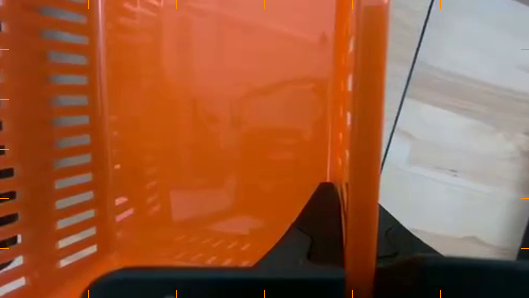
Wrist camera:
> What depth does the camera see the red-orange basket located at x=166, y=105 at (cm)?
19
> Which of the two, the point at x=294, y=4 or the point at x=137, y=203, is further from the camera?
point at x=137, y=203
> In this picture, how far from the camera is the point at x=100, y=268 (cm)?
19
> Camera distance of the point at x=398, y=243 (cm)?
6
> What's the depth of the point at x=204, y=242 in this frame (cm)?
19
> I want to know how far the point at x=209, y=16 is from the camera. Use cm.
17
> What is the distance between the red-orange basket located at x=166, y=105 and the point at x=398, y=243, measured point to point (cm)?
15
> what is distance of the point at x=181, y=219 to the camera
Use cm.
19
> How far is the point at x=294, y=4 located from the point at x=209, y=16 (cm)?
4
